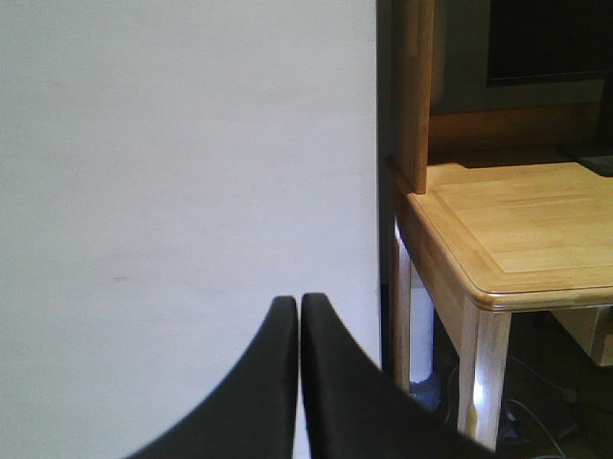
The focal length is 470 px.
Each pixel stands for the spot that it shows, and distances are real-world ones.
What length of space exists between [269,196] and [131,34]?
312 millimetres

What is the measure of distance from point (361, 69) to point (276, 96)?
132 millimetres

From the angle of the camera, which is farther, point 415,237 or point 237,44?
point 415,237

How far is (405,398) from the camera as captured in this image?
7.3 cm

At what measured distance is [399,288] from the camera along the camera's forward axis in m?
0.989

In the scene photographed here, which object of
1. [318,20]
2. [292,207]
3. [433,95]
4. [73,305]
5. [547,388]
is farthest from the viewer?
[547,388]

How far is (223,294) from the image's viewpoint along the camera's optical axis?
0.842 m

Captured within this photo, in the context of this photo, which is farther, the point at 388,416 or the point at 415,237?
the point at 415,237

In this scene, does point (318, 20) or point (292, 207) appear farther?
point (292, 207)

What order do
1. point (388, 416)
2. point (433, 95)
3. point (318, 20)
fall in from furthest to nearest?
point (433, 95) > point (318, 20) > point (388, 416)

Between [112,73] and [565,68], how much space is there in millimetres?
709

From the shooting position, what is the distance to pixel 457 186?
0.788 metres

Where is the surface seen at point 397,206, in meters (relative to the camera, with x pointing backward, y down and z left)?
(-0.868, -0.005, -0.186)

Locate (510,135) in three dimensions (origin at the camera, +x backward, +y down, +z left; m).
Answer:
(-0.960, -0.148, -0.430)

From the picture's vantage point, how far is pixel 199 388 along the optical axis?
0.920 meters

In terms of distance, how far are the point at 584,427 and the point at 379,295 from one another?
2.502ft

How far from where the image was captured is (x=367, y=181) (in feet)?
2.507

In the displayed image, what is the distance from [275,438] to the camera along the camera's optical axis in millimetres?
62

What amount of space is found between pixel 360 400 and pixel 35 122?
30.73 inches

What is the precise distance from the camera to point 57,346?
87.6 cm

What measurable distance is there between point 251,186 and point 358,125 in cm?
19.7

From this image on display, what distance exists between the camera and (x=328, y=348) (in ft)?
0.293

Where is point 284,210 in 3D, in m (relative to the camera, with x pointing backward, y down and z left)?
(-0.786, 0.004, 0.019)
